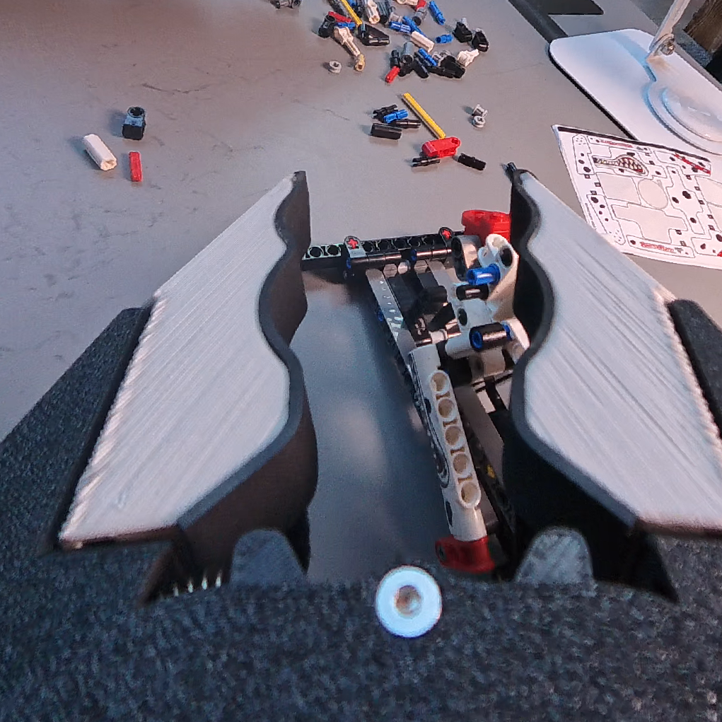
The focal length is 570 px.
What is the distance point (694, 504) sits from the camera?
0.07m

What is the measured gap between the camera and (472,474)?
0.578 ft

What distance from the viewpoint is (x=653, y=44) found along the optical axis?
1.350 feet

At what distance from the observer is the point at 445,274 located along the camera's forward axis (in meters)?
0.26

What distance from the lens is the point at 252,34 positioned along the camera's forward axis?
313 mm

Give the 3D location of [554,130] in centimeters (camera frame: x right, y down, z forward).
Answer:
(13.1, -15.6, 35.0)

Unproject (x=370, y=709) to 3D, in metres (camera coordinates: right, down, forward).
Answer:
(0.001, 0.026, 0.053)

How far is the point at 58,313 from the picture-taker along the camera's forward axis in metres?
0.21

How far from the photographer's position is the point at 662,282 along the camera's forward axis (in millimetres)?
310

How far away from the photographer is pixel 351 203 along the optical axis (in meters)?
0.28

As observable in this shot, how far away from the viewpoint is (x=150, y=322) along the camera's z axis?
0.09m
